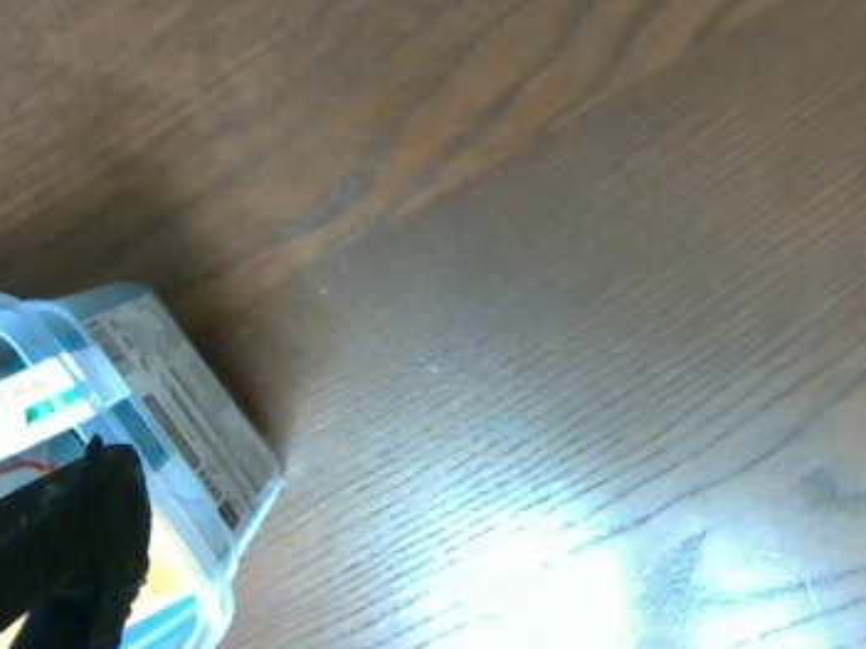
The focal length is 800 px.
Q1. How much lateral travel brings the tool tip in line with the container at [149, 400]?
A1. Left by 13.9cm

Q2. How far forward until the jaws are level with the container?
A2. 15.7cm

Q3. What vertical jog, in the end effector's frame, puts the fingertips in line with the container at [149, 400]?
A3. Down by 10.4cm

